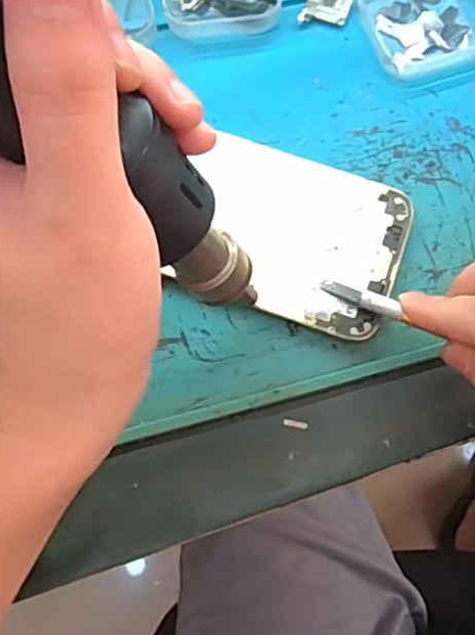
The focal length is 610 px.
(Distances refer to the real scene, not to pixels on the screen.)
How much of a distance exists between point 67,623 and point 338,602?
2.060 feet

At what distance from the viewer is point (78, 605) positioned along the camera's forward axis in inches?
37.44

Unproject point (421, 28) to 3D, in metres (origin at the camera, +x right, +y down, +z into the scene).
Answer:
(0.100, -0.158, 0.311)

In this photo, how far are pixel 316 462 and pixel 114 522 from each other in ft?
0.276

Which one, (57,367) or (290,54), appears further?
(290,54)

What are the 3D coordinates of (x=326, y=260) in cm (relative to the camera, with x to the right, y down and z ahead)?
(4.1, -2.7, 27.8)

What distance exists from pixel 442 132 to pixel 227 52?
123mm

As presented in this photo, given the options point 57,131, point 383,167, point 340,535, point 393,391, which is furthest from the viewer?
point 340,535

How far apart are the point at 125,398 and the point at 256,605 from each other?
31.3cm

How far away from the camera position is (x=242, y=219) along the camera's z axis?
28.1 cm

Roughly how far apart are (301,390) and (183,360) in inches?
2.12

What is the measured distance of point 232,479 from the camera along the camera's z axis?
0.267 metres

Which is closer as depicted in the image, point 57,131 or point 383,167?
point 57,131

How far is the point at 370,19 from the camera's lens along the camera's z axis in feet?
1.033

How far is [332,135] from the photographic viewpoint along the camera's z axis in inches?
11.92

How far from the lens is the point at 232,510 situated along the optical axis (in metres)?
0.262

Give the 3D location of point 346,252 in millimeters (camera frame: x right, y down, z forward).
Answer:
(51, -31, 280)

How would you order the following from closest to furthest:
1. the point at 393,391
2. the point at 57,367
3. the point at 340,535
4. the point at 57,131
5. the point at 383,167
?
the point at 57,131
the point at 57,367
the point at 393,391
the point at 383,167
the point at 340,535

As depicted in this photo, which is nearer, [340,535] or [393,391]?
[393,391]

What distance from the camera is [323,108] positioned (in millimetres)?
307

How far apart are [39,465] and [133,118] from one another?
0.100 meters

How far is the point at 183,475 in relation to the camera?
0.878 feet

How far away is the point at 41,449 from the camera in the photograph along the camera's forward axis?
0.594 feet
